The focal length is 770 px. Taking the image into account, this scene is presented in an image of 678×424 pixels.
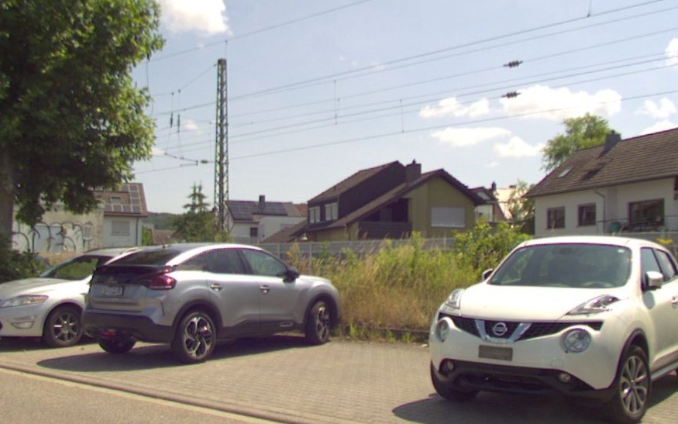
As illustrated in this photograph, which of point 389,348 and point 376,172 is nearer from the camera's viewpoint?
point 389,348

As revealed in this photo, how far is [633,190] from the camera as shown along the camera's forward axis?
47.2 meters

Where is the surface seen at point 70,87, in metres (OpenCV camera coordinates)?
(-4.99, -2.26, 14.08)

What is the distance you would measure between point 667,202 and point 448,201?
41.9 ft

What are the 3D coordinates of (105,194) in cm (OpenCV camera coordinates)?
(-534, -38, 1732)

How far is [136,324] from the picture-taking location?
30.4 ft

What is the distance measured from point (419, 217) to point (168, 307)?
40.6 meters

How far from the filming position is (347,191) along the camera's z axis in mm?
52295

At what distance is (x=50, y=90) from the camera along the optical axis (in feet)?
45.8

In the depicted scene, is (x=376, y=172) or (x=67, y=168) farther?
(x=376, y=172)

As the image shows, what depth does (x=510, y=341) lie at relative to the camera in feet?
20.8

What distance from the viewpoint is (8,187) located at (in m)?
14.7

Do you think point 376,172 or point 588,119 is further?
point 588,119

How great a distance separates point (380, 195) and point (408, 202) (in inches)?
132

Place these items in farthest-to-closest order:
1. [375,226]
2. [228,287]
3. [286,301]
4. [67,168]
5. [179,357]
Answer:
[375,226]
[67,168]
[286,301]
[228,287]
[179,357]

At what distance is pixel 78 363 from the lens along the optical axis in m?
9.92

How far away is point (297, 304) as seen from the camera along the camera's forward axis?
11412 mm

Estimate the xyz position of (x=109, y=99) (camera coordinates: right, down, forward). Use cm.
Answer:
(-440, -209, 1457)

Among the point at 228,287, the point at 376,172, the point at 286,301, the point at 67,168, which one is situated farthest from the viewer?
the point at 376,172

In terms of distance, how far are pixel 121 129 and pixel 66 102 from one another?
2468mm

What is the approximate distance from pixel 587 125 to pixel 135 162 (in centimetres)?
5216

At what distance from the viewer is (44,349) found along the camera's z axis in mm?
11402

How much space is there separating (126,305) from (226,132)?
3407cm
